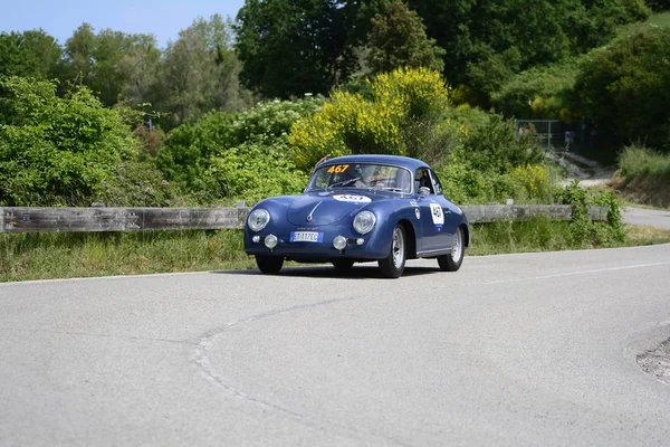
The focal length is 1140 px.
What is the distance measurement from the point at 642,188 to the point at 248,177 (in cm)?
4432

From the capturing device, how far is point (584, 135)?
7938cm

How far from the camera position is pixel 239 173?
878 inches

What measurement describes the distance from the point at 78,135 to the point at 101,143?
389 millimetres

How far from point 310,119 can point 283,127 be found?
16656mm

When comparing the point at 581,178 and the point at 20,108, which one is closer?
the point at 20,108

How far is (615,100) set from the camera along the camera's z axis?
240 ft

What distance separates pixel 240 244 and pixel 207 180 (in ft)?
22.0

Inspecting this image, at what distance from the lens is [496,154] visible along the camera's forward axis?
3909 centimetres

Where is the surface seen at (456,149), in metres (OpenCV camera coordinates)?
(3.41, -2.09, 31.97)

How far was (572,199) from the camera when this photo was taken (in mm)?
25625

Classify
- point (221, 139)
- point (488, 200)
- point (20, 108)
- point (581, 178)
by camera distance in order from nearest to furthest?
point (20, 108) → point (488, 200) → point (221, 139) → point (581, 178)

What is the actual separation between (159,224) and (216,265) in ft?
3.12

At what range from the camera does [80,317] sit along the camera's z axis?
9156 mm

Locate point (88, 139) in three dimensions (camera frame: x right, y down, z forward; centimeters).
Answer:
(-389, -133, 1792)

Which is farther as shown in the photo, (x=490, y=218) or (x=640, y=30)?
(x=640, y=30)

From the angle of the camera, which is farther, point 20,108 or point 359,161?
point 20,108

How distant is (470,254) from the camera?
20.3 metres

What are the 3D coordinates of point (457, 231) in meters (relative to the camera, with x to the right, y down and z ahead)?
(1.74, 0.12, 16.12)

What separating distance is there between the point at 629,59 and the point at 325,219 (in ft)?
214

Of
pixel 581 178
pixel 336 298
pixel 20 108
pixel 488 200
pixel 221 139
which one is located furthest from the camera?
pixel 581 178

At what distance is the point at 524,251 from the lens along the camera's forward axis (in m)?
22.0

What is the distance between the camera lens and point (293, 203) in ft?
45.0
